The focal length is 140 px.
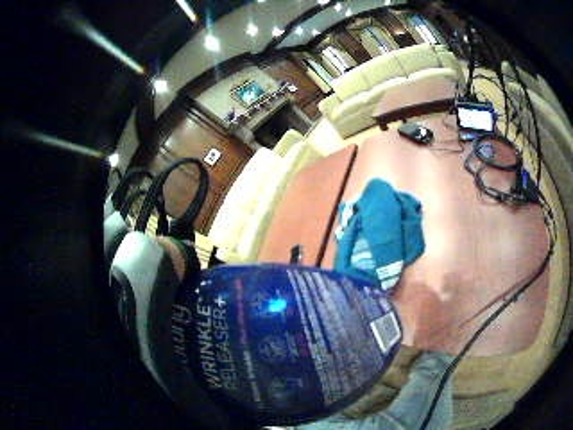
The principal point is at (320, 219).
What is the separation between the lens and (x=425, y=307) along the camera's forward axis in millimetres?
190

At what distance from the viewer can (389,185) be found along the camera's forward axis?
1.094 feet

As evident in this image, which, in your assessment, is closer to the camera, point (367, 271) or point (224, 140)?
point (367, 271)

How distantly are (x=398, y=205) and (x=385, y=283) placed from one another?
0.181 metres

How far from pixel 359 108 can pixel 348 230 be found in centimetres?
162.2

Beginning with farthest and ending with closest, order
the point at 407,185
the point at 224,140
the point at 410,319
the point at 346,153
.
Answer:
1. the point at 224,140
2. the point at 346,153
3. the point at 407,185
4. the point at 410,319

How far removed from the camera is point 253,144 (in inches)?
89.01

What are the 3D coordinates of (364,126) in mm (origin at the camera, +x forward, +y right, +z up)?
(1421, 546, 1164)

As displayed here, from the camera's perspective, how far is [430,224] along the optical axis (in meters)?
0.258

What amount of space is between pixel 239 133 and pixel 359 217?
9.518 feet

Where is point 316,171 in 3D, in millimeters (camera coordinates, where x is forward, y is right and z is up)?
(775, -26, 287)

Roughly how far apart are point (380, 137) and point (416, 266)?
1.810ft

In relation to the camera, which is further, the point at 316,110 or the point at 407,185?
the point at 316,110

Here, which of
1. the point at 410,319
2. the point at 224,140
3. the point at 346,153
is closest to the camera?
the point at 410,319

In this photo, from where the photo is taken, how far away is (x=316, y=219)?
1.849 feet

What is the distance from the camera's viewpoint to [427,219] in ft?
0.883

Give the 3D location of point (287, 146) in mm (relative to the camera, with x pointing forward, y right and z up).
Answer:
(1578, -424, 947)

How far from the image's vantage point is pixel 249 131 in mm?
2165

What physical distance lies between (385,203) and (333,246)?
21.3 centimetres

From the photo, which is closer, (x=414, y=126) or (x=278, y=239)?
(x=414, y=126)

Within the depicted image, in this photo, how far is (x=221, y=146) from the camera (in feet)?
6.368

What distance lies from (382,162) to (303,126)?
12.038 feet

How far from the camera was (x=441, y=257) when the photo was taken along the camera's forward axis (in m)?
0.213
